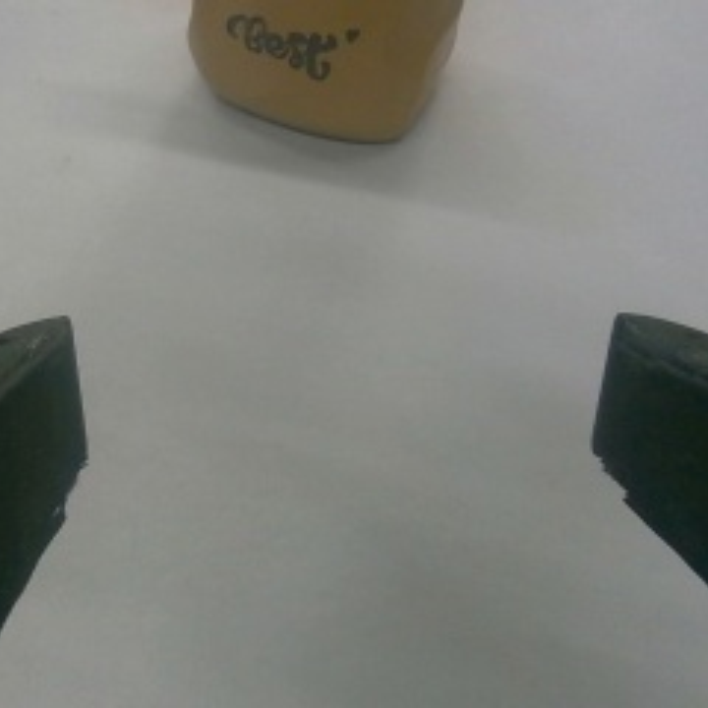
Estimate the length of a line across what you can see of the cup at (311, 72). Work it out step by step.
Actual size ≈ 7.2 cm
Edge pixels: (202, 72), (438, 72)
Apparent size = 438 - 202 = 236 px
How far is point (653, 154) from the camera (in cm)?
20.3
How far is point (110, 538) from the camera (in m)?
0.137
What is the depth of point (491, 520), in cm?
14.0
